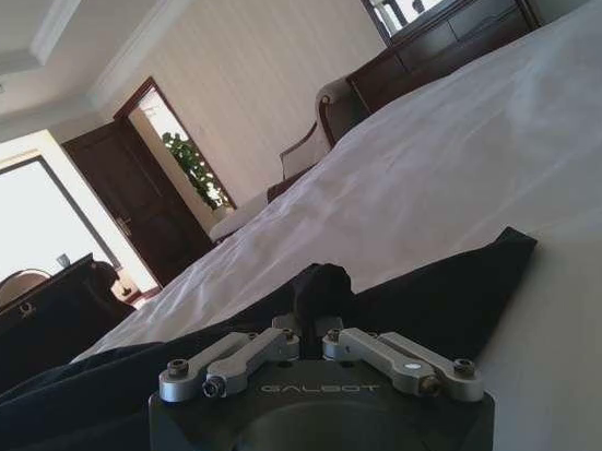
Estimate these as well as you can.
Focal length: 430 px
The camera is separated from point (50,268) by four hundred sixty-two centimetres.
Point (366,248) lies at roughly thirty-eight centimetres from the camera.
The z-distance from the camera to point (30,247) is four hundred fifty-nine centimetres.
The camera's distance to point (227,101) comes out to four hundred twenty-two centimetres.
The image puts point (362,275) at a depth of thirty-four centimetres.
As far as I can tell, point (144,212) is four hundred ninety-five centimetres from the camera.
